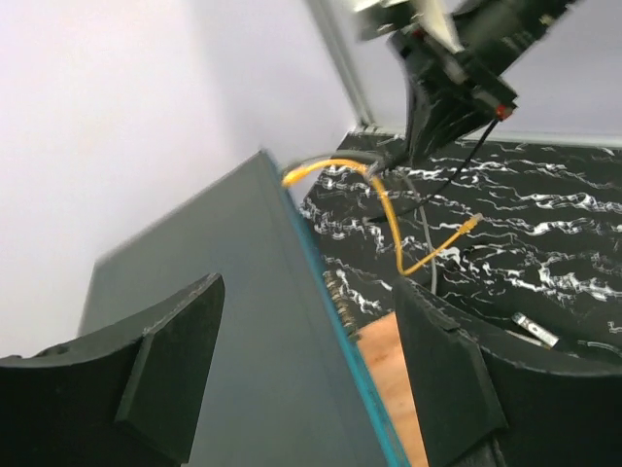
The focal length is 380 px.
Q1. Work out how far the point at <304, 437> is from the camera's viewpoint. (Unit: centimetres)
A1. 23

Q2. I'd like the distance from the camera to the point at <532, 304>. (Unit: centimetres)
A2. 53

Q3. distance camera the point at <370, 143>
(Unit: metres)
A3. 0.87

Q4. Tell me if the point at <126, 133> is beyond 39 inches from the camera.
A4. no

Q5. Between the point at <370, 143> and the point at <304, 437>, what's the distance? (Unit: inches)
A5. 29

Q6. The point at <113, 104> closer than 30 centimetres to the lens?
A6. no

